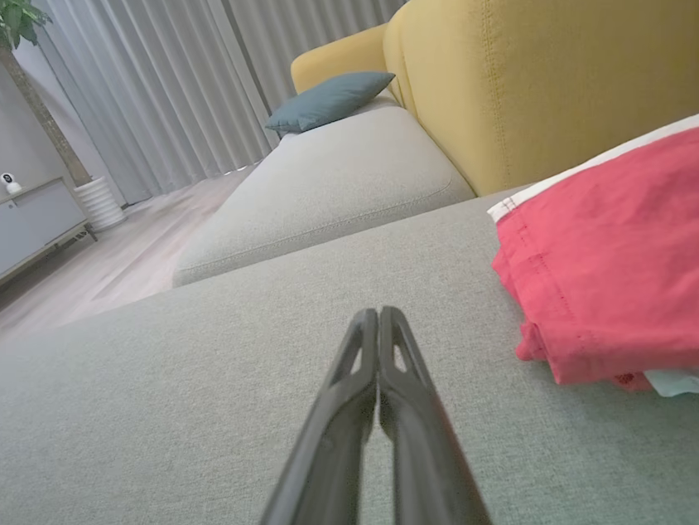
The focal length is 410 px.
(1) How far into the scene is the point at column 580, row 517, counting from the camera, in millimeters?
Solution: 150 millimeters
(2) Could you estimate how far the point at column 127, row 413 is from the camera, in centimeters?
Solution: 30.1 centimeters
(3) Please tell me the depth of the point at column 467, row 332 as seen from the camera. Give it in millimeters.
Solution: 252 millimeters
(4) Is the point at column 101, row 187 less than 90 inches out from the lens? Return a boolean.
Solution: false
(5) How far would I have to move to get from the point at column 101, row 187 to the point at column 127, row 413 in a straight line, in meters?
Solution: 3.560 meters
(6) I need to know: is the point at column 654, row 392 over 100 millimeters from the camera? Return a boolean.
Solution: true
